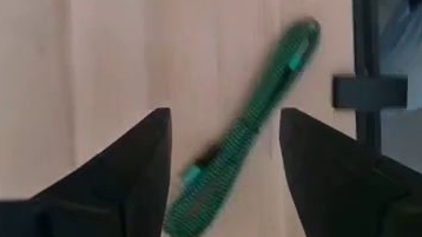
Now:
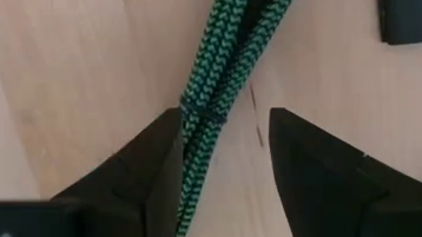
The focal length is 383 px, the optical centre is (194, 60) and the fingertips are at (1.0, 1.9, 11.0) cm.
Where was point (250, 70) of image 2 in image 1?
[274, 111]
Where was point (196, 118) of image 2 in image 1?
[247, 129]
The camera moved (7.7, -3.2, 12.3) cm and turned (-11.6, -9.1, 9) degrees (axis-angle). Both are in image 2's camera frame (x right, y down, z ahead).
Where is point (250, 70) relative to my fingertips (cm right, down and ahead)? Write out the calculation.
In image 1: (274, 111)
Lens distortion: small
Corrected for the turn = (274, 111) rotated by (11.6, 9.1, -9) degrees = (341, 15)
Disparity in x = 341 - 250 = 91 px
Pixels from centre = 341 - 194 = 147 px
Depth = (focal length * move right - pixels from centre * move ahead) / disparity = (383 * 7.7 - 147 * 12.3) / 91 = (2949.1 - 1808.1) / 91 = 1141 / 91 = 12.5 cm
Right of the camera = (x - centre x) * depth / focal length = (250 - 194) * 12.5 / 383 = 1.8 cm
Down from the camera = (y - centre y) * depth / focal length = (70 - 60) * 12.5 / 383 = 0.3 cm
From the fingertips = (right, down, depth) - fingertips = (1.8, 0.3, 12.5) - (1.0, 1.9, 11.0) = (0.8, -1.6, 1.5) cm
Would closing now pinch that exact spot? no
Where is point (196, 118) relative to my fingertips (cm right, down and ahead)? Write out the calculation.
In image 1: (247, 129)
Lens distortion: small
Corrected for the turn = (247, 129) rotated by (11.6, 9.1, -9) degrees = (314, 38)
Disparity in x = 314 - 196 = 118 px
Pixels from centre = 314 - 194 = 120 px
Depth = (focal length * move right - pixels from centre * move ahead) / disparity = (383 * 7.7 - 120 * 12.3) / 118 = (2949.1 - 1476) / 118 = 1473.1 / 118 = 12.5 cm
Right of the camera = (x - centre x) * depth / focal length = (196 - 194) * 12.5 / 383 = 0.1 cm
Down from the camera = (y - centre y) * depth / focal length = (118 - 60) * 12.5 / 383 = 1.9 cm
From the fingertips = (right, down, depth) - fingertips = (0.1, 1.9, 12.5) - (1.0, 1.9, 11.0) = (-0.9, 0.0, 1.5) cm
Would closing now pinch that exact spot? maybe
